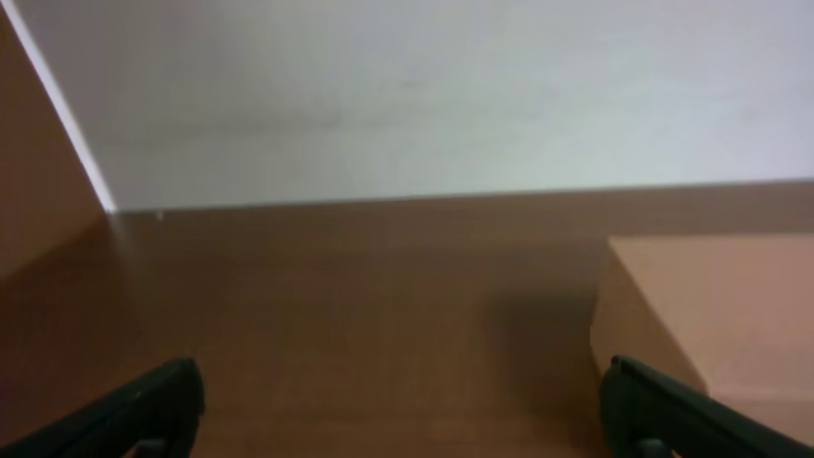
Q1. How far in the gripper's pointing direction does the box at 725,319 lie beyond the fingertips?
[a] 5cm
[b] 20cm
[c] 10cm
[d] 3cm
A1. [c]

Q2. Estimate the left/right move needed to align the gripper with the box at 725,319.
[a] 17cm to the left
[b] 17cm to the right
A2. [b]

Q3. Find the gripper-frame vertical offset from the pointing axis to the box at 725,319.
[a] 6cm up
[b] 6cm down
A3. [b]

